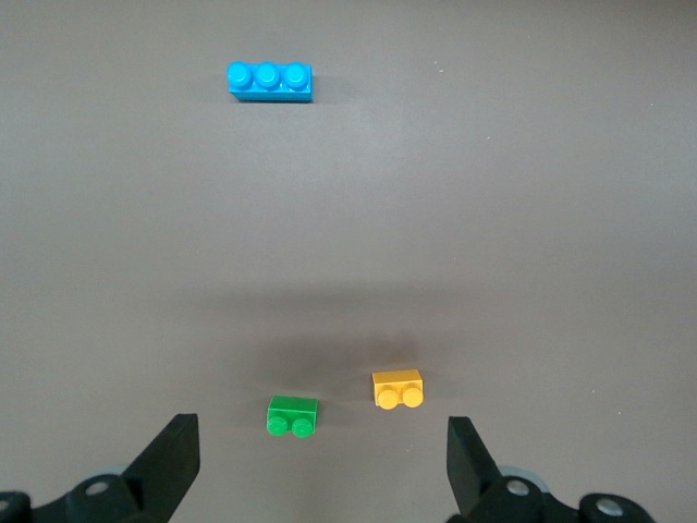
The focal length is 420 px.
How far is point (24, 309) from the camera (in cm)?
55.3
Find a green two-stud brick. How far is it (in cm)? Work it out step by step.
Position in the image: (293, 414)
Edges: (267, 414), (316, 419)
Apparent size = √((316 - 267)² + (419 - 414)²) = 49 px
Real size ≈ 6.3 cm
Depth = focal length × real size / apparent size = 420 × 6.3 / 49 = 54.0 cm
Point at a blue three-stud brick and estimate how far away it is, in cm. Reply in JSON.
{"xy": [269, 81], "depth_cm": 47.2}
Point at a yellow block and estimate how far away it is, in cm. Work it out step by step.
Position in the image: (399, 389)
Edges: (373, 391), (423, 388)
Apparent size = √((423 - 373)² + (391 - 388)²) = 50 px
Real size ≈ 6.4 cm
Depth = focal length × real size / apparent size = 420 × 6.4 / 50 = 53.8 cm
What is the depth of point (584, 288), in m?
0.568
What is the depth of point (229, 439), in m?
0.589
